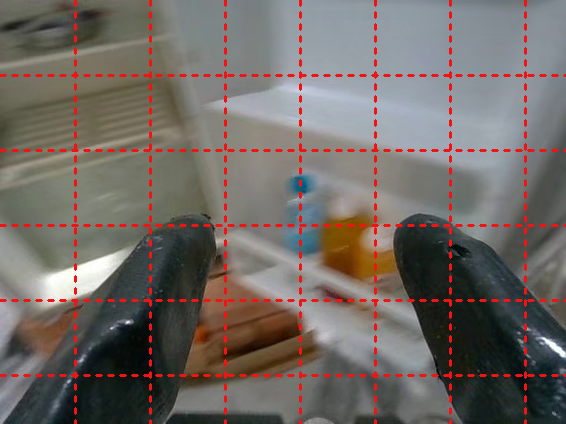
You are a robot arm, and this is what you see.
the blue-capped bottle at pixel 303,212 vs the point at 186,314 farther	The blue-capped bottle at pixel 303,212.
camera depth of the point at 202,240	3.5 inches.
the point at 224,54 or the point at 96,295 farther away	The point at 224,54.
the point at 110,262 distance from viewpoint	30.0 inches.
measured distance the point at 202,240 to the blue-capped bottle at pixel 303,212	15.5 inches.
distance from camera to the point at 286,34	14.9 inches.
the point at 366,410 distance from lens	30.1 inches.
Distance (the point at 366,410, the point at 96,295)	33.0 inches.
